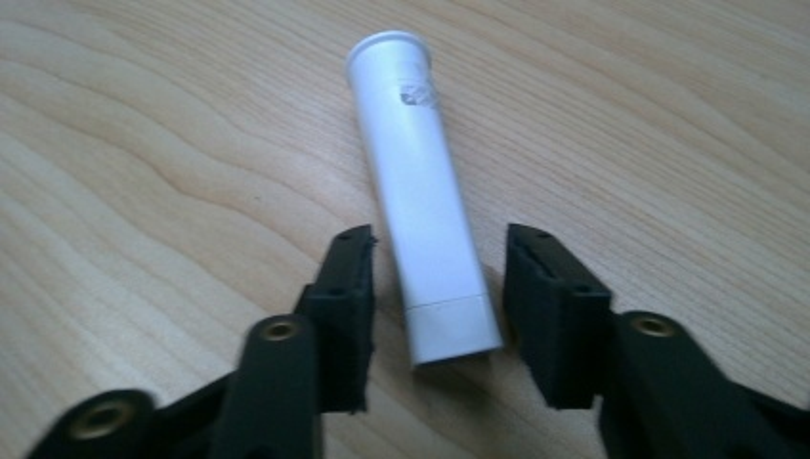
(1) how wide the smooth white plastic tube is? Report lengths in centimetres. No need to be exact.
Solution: 2
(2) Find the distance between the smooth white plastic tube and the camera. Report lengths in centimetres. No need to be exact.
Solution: 9
